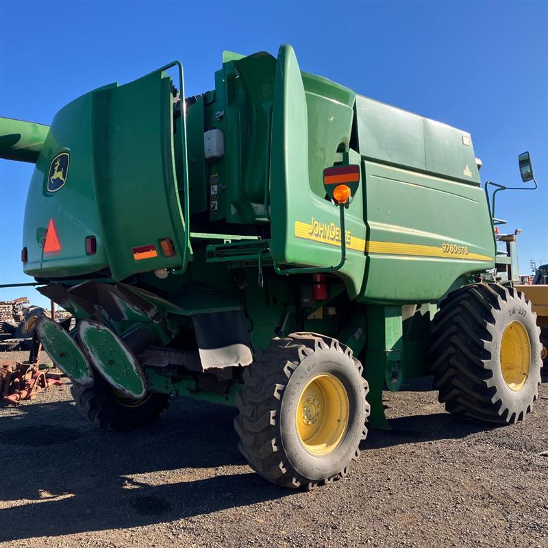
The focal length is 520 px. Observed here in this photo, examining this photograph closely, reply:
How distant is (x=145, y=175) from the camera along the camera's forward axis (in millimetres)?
3707

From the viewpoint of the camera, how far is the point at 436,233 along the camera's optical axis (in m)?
5.31

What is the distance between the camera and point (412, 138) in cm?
525

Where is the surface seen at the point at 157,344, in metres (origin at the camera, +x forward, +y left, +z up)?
(4.49, 1.02, -0.61)

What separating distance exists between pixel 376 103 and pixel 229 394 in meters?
3.04

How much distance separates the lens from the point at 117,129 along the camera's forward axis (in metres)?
3.89

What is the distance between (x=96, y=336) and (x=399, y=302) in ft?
9.20

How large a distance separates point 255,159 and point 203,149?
0.49 meters

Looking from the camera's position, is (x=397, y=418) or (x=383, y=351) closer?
(x=383, y=351)

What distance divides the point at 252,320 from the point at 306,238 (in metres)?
1.21

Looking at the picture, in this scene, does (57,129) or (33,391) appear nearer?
(57,129)

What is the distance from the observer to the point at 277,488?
387cm

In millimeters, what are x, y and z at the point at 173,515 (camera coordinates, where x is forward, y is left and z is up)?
(3465, 674, -1622)

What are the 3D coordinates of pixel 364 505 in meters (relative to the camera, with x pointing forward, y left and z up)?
(3.55, -0.62, -1.59)

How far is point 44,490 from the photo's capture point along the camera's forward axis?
4031 millimetres

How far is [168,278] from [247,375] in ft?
3.37

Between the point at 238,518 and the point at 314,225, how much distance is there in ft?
6.85

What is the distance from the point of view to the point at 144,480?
4168 mm

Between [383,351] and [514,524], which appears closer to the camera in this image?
[514,524]

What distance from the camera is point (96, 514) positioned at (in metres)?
3.53

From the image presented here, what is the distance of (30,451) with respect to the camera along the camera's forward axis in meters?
5.04

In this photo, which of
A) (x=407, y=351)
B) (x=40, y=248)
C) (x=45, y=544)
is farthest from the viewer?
(x=407, y=351)

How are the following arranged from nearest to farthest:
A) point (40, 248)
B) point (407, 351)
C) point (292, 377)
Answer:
point (292, 377) → point (40, 248) → point (407, 351)
